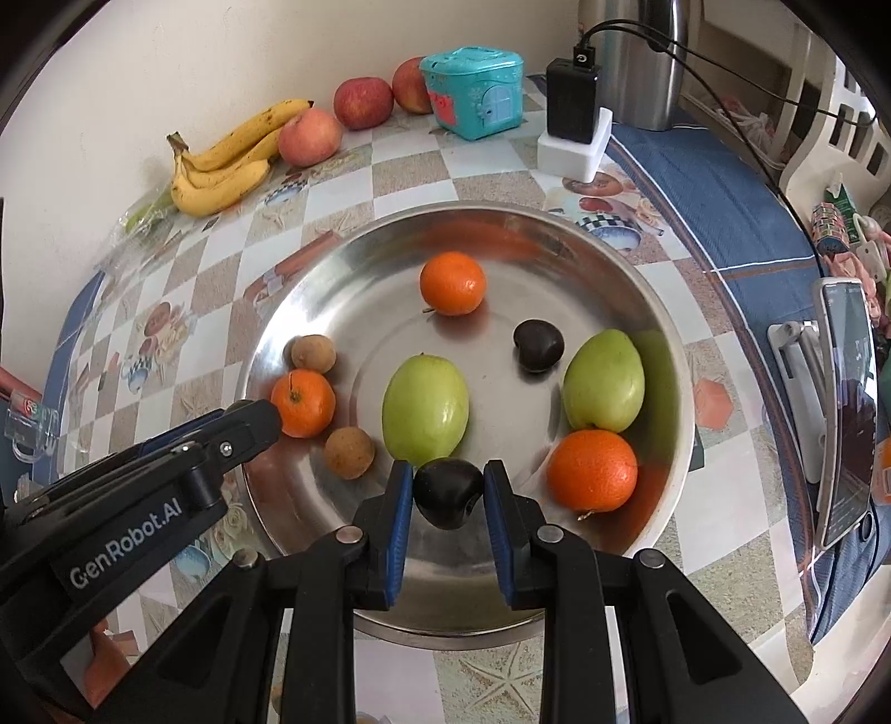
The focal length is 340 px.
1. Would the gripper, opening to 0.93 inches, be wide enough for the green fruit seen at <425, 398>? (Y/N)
N.
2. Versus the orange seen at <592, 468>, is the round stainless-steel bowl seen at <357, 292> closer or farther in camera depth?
farther
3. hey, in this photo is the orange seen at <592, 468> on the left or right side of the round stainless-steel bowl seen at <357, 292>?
right
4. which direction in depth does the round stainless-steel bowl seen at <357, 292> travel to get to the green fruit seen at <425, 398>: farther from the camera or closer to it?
closer
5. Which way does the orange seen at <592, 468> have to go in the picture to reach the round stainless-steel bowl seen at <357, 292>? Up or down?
up
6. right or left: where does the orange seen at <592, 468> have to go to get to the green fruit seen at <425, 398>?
left
